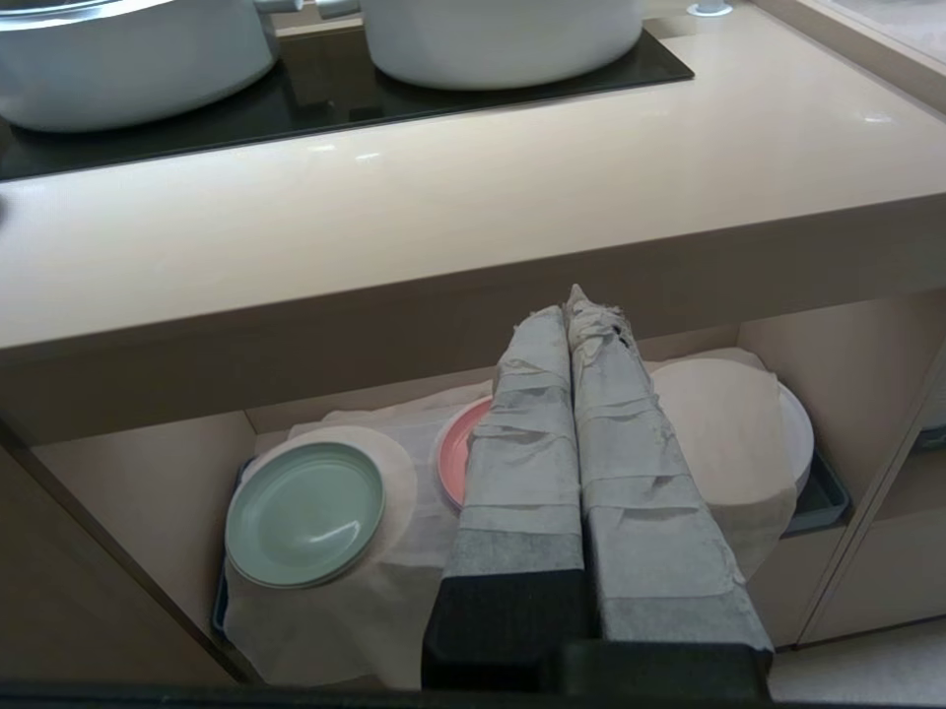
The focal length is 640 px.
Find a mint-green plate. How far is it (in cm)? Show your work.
Pixel: (308, 505)
Endpoints: (230, 559), (379, 473)
Apparent size = √((379 - 230)² + (559 - 473)²) = 172 px
True size ≈ 18.9 cm
Distance from the camera = focal length × true size / apparent size = 640 × 18.9 / 172 = 70.3 cm
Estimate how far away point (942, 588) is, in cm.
96.3
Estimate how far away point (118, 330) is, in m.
0.40
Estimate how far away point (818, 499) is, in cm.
77.1
